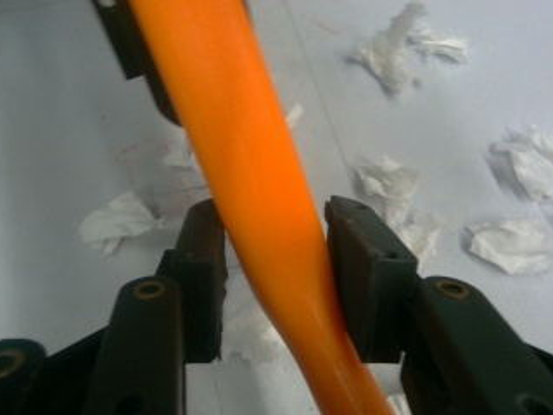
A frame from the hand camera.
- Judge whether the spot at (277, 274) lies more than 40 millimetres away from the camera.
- Yes.
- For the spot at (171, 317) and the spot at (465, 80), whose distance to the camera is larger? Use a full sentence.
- Of the spot at (171, 317) and the spot at (465, 80), the one sitting further away is the spot at (465, 80).
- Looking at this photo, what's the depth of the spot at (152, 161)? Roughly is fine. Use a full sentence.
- The distance from the camera to the spot at (152, 161) is 196 millimetres.
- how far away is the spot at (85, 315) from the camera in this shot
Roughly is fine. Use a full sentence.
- Measured from the camera, the spot at (85, 315) is 168 millimetres away.
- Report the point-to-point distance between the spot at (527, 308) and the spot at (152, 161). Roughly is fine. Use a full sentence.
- From the spot at (527, 308) to the spot at (152, 161) it is 201 millimetres.
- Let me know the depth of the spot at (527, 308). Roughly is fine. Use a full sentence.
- The spot at (527, 308) appears at a camera distance of 192 millimetres.
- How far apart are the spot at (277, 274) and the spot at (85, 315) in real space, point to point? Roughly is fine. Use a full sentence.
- The distance of the spot at (277, 274) from the spot at (85, 315) is about 127 millimetres.
